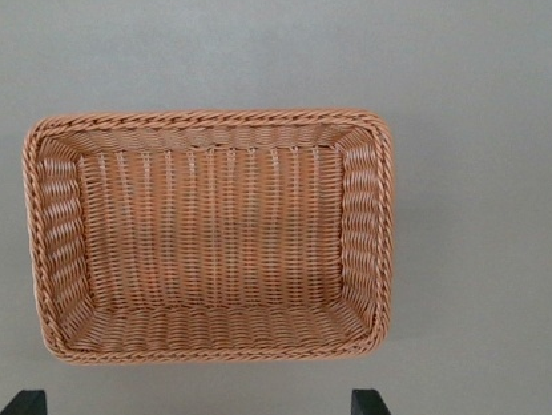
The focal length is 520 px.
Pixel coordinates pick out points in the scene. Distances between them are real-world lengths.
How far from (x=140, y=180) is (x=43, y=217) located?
10.3 cm

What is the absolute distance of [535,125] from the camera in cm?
55.7

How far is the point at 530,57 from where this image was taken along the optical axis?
21.44 inches

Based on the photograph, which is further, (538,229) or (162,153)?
(538,229)

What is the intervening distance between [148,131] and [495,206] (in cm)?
37.0

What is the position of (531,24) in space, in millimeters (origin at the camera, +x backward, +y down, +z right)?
(-540, -185, 257)

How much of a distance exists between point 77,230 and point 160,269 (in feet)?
0.309

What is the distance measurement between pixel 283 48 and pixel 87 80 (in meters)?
0.200

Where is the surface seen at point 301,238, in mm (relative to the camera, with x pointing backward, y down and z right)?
(-550, 33, 26)

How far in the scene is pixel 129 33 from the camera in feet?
1.640

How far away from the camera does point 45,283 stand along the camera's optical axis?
0.472 metres

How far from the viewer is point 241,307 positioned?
1.821 ft

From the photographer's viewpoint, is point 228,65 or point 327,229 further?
point 327,229

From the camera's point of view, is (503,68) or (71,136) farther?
(503,68)

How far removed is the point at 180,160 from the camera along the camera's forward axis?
52.4cm

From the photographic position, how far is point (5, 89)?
1.626 feet

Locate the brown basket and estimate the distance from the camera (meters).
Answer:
[202, 121], 0.465 meters

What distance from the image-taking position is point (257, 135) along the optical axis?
0.505 m
